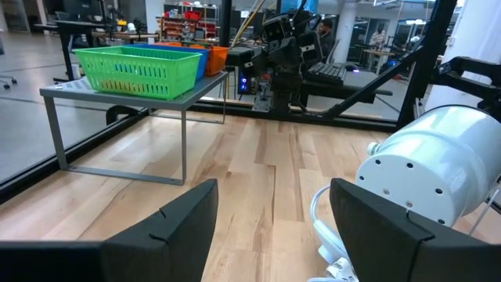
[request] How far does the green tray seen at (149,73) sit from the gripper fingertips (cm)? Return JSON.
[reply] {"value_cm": 29.4}
